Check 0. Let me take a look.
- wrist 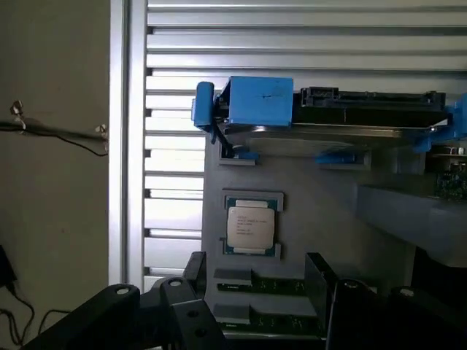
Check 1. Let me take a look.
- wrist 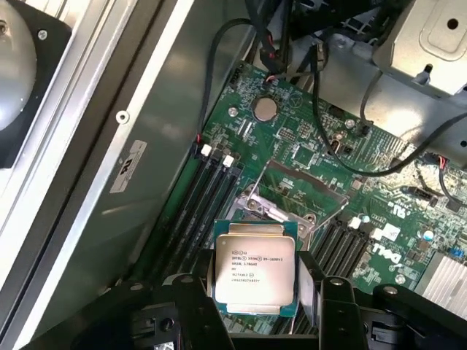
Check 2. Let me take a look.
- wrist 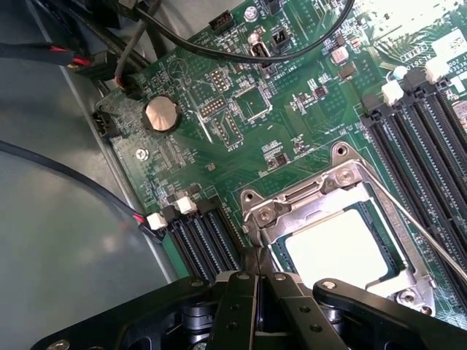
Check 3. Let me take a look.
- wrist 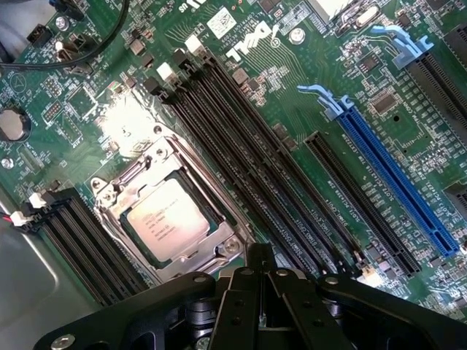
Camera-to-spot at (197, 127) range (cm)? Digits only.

16

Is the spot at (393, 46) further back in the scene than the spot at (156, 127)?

no

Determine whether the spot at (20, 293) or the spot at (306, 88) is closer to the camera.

spot at (306, 88)

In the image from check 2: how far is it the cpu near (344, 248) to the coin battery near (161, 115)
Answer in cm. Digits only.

12

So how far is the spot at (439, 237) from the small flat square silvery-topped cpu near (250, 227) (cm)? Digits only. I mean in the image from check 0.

15

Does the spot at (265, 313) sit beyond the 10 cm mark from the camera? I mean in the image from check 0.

yes

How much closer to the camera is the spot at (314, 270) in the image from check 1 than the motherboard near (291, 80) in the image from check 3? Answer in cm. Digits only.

3

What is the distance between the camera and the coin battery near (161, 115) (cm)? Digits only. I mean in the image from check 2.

17

